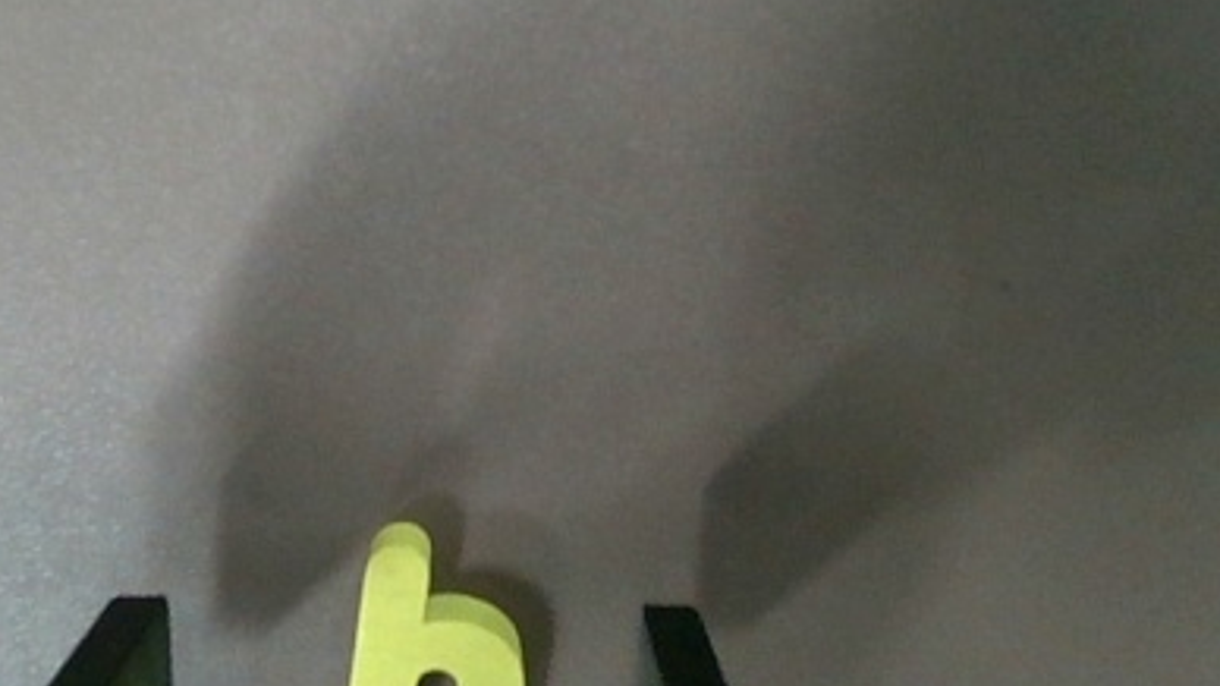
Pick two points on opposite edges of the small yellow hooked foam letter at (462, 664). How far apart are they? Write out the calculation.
Actual size ≈ 2.2 cm
Edge pixels: (356, 651), (522, 672)
Size in pixels = √((522 − 356)² + (672 − 651)²) = 167 px
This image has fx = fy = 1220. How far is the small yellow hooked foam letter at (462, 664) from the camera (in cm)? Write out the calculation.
Depth = focal length × actual size ÷ size in pixels = 1220 × 2.2 ÷ 167 = 16.1 cm
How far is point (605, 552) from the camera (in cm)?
16.7
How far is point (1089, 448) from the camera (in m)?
0.165
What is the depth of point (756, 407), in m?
0.165
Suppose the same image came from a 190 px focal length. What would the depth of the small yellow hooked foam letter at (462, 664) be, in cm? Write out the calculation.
Depth = focal length × actual size ÷ size in pixels = 190 × 2.2 ÷ 167 = 2.5 cm
